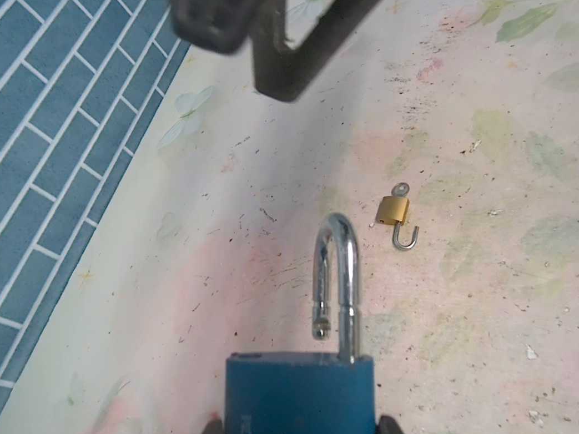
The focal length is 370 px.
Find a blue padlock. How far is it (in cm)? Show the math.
Location: (300, 399)
Endpoints: (226, 366), (373, 367)
Size in the image = √((373 - 226)² + (367 - 366)²) = 147 px
True size ≈ 3.6 cm
Distance = focal length · true size / size in the image = 370 · 3.6 / 147 = 9.1 cm
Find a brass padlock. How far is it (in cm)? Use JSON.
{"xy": [392, 211], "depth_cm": 29.4}
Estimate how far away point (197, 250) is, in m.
0.40
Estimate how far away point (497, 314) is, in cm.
23.3
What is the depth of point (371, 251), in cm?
29.7
